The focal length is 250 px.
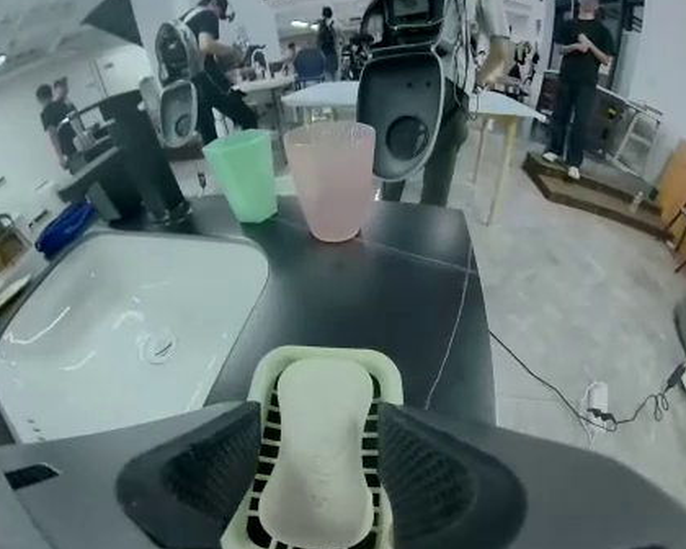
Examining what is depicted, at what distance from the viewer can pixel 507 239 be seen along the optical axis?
5.108 feet

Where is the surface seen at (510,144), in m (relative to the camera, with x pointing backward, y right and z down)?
(-1.227, 0.977, -0.744)

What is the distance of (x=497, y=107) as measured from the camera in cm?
114.3

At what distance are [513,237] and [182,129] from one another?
7.360 ft

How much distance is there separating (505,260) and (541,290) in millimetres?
277

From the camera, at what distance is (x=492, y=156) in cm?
250.5

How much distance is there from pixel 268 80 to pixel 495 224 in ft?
8.167

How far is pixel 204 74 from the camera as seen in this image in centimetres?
115.8

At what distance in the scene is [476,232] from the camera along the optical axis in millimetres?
1594

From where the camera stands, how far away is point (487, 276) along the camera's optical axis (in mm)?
1341

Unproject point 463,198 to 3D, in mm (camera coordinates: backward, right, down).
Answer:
(-1879, 964, -605)

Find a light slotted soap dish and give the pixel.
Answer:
(325,361)

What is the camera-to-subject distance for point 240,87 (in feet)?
6.572

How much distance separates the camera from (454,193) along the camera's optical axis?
6.305 ft
